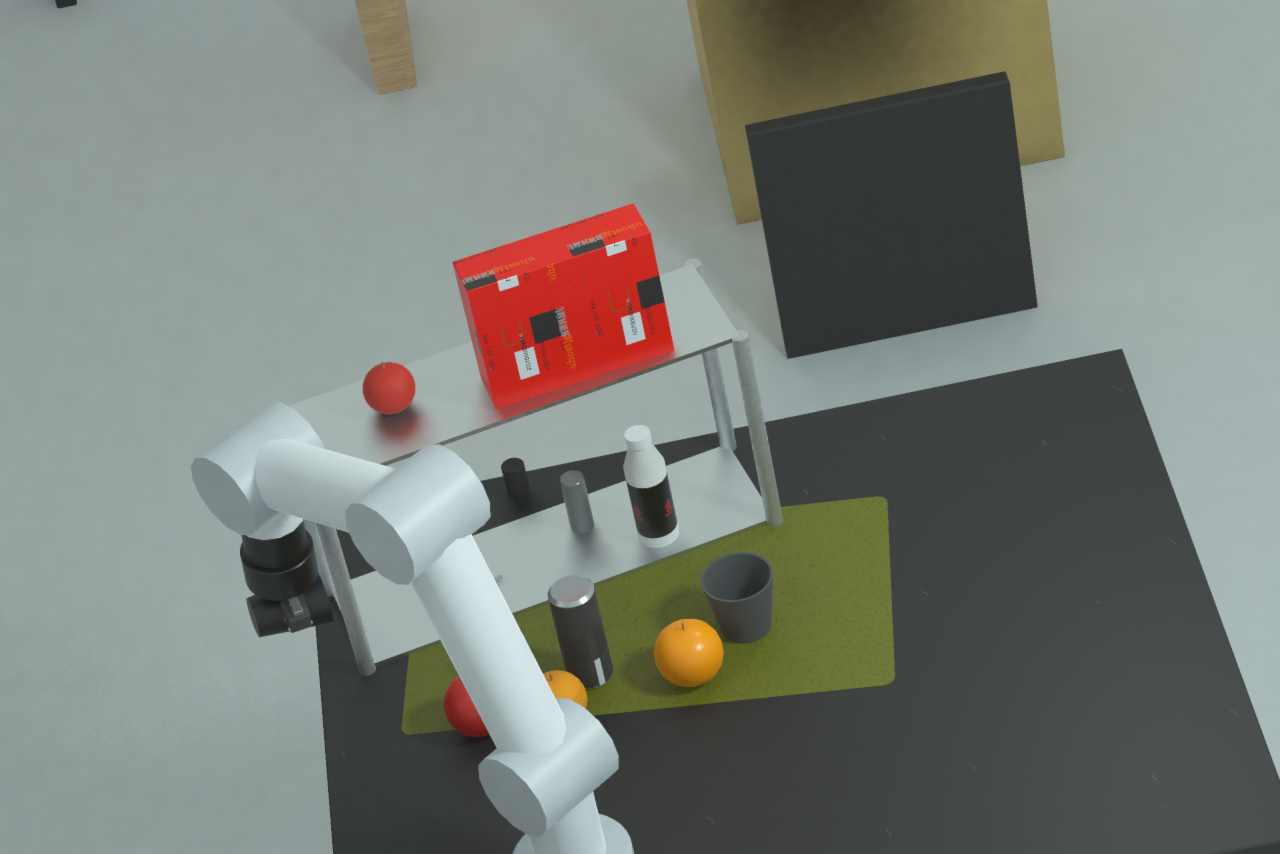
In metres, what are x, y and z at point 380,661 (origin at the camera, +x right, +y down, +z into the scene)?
(-0.300, 0.271, 4.337)

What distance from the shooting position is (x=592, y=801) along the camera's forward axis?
3947 millimetres

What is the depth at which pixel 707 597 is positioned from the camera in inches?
166.65

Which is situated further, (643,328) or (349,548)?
(349,548)

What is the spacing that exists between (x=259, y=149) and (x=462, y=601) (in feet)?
10.538

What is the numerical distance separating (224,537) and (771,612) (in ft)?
6.456

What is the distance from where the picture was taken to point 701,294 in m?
4.315

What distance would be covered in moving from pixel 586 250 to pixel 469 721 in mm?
540

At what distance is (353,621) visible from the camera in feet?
14.030

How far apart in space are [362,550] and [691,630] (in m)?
0.516

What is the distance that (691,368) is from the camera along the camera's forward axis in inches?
243.65

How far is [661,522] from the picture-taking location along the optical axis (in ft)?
14.391

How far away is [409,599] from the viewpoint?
173.68 inches

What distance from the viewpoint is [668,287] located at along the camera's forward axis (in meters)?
4.336

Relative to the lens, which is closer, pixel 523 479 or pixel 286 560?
pixel 286 560

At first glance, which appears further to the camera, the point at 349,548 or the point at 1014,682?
the point at 349,548

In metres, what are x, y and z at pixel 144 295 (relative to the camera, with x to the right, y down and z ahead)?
(-0.872, -0.231, 6.604)
